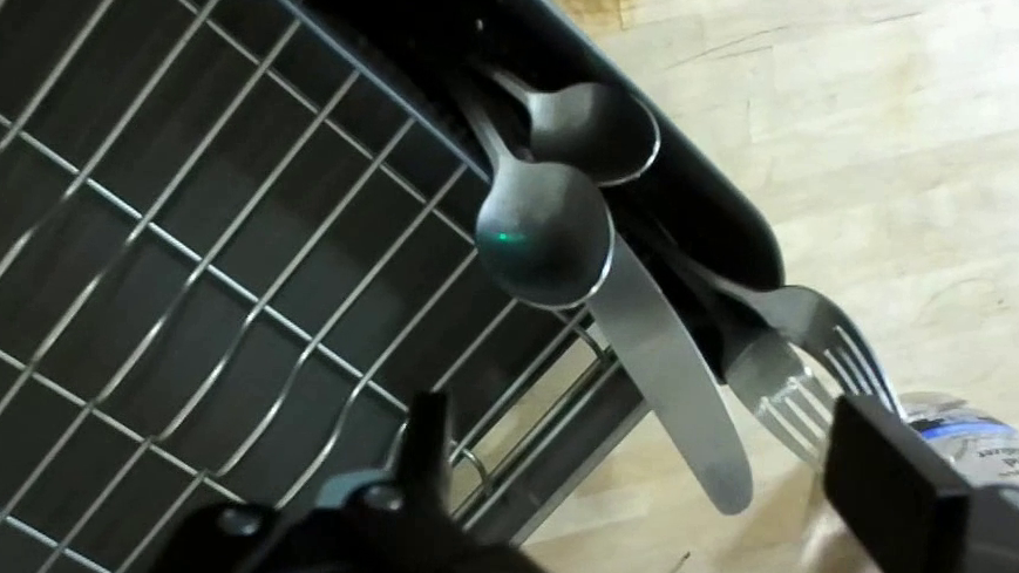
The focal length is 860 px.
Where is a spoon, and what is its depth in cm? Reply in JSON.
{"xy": [547, 232], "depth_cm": 23.8}
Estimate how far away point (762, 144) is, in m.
0.453
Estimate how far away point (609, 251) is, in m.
0.231
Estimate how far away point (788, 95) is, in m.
0.445
